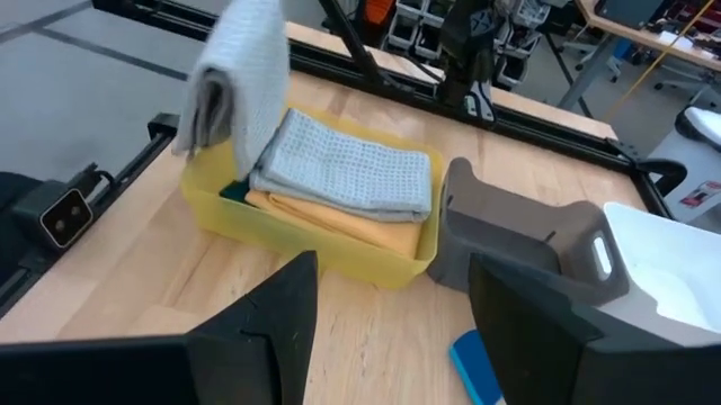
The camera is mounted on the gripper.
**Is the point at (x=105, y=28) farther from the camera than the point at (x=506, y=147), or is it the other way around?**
Comparing the point at (x=105, y=28) with the point at (x=506, y=147), the object at greater depth is the point at (x=105, y=28).

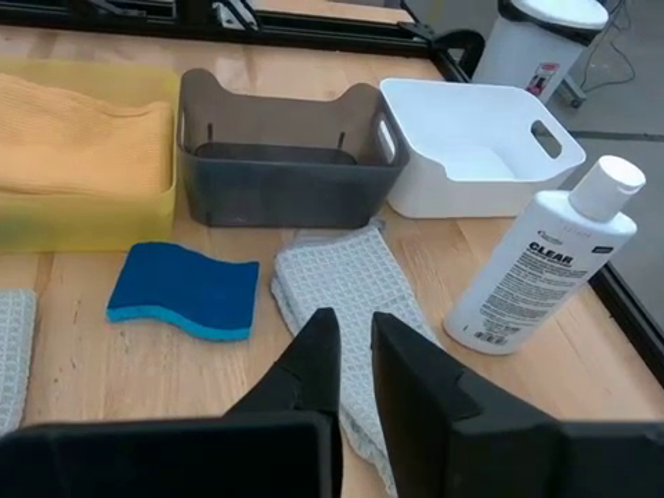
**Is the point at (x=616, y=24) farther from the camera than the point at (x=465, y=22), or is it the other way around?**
Comparing the point at (x=616, y=24) with the point at (x=465, y=22), the object at greater depth is the point at (x=616, y=24).

